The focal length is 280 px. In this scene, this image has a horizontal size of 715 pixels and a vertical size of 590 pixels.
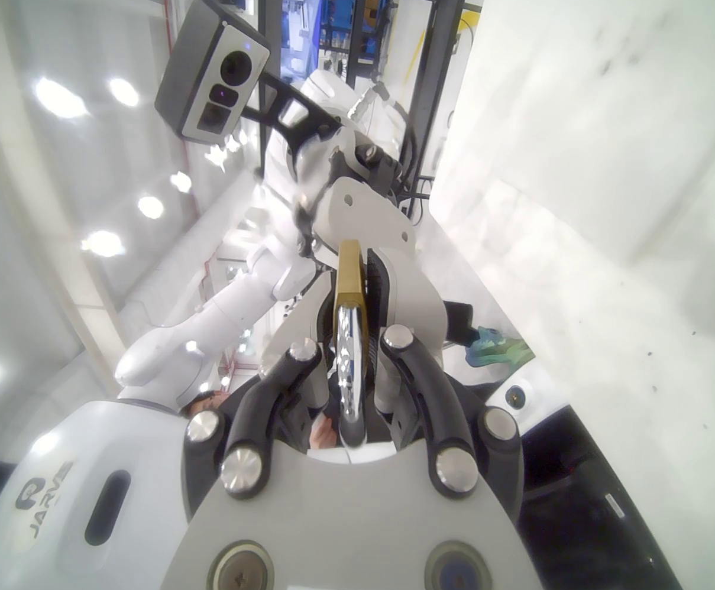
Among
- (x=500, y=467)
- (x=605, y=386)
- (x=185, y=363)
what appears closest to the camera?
(x=500, y=467)

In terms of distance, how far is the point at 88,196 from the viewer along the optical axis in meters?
3.42

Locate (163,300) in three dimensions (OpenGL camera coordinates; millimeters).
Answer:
(-3168, -100, -4534)

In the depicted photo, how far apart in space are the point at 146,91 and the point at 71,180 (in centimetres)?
183.5

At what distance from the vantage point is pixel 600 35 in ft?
0.64

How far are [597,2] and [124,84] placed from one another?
18.057 ft

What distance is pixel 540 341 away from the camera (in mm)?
265

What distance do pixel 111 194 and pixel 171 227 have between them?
120.9 cm

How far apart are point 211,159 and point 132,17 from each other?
229.8cm

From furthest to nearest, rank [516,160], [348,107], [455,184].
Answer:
1. [455,184]
2. [516,160]
3. [348,107]

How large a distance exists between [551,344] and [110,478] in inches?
17.98

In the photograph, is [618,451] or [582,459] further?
[582,459]

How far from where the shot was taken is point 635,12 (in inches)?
6.46

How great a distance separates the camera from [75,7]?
2.65m

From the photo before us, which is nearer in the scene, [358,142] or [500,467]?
[500,467]

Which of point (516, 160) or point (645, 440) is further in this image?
point (516, 160)

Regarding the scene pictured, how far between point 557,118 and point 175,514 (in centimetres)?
54.4

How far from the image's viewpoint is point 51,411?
11.007 feet

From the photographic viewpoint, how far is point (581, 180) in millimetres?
223

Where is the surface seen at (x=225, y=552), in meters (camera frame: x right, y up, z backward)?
(-0.024, -0.046, -0.050)

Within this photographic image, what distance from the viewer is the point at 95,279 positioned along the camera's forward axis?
345.7 cm

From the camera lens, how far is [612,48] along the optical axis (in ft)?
0.61

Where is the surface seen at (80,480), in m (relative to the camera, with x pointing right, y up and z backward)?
(-0.277, -0.187, -0.267)
